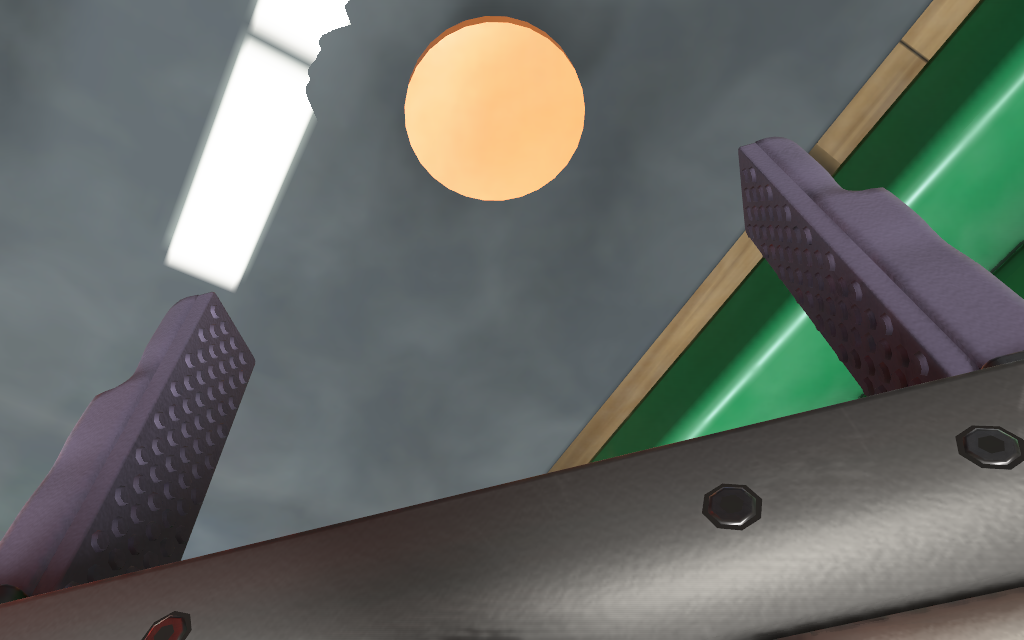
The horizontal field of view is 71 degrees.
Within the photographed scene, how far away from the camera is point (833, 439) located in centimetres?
6.1

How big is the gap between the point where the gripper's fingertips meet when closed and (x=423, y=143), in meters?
0.07

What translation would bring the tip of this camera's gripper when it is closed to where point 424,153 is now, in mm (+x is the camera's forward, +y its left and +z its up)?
(59, 19, 37)

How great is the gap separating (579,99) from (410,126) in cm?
4.9

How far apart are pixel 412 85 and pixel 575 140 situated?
0.05 meters

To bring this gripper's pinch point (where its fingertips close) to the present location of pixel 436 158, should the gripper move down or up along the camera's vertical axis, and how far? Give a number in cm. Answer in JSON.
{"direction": "up", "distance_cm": 3.5}

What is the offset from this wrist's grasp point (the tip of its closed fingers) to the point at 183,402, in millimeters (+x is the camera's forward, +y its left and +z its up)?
(-23, 53, -27)

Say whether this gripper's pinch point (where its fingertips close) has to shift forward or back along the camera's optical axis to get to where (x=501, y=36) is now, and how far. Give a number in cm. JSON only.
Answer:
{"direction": "forward", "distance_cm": 4.2}

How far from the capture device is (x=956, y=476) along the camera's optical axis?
2.19 inches

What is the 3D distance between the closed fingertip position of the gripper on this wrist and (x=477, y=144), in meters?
0.07

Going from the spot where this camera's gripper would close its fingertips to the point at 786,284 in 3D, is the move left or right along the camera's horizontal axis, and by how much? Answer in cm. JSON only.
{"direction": "right", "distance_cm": 5.8}

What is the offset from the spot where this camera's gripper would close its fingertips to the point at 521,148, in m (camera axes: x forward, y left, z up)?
(0.060, -0.010, 0.038)

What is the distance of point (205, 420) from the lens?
13.4 cm

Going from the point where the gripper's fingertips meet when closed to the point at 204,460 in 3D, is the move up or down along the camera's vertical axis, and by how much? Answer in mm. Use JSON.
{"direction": "down", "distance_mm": 38}

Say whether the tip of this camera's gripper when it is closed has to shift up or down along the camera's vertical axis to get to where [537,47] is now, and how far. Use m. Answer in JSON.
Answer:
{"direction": "up", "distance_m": 0.062}

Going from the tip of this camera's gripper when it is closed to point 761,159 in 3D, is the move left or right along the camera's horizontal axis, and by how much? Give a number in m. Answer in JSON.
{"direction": "right", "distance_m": 0.053}

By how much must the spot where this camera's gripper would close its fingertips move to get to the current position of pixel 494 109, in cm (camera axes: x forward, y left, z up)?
(5.3, -0.2, 4.8)

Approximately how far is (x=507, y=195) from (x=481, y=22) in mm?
50

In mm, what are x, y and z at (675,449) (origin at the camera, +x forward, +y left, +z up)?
(65, -15, -12)

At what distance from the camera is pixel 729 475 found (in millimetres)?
61
